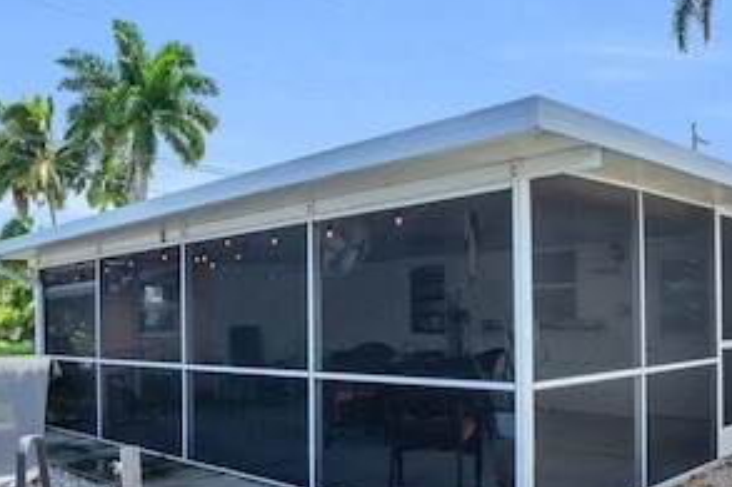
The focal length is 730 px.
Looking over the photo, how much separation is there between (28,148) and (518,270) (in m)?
21.9

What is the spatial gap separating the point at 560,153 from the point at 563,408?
160 centimetres

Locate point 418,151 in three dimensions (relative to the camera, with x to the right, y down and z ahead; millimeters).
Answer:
(260, -483, 4130)

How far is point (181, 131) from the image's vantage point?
826 inches

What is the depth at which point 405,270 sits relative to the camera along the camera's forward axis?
4.98 meters

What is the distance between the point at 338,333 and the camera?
5356 mm

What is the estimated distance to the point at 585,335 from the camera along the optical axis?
4.99m

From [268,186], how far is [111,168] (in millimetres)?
18109

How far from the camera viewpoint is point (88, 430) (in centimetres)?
814

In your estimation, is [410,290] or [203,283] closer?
[410,290]

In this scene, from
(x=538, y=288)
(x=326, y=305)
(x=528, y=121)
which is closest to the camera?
(x=528, y=121)

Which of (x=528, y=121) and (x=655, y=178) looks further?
(x=655, y=178)

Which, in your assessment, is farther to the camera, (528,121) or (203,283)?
(203,283)

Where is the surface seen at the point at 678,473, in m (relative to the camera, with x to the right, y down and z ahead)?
(2.48, 1.88, 6.09)

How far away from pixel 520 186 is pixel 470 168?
0.36 meters

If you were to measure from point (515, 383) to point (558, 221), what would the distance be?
3.51ft

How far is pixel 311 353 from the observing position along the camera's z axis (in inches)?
218

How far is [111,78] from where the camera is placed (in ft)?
68.9

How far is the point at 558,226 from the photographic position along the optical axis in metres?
4.79

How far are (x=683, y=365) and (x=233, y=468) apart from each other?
149 inches

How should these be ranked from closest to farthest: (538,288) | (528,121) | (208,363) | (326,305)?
(528,121) → (538,288) → (326,305) → (208,363)

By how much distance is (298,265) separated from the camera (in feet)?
18.7

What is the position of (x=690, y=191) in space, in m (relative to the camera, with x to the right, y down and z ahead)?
(2.46, -0.36, 6.15)
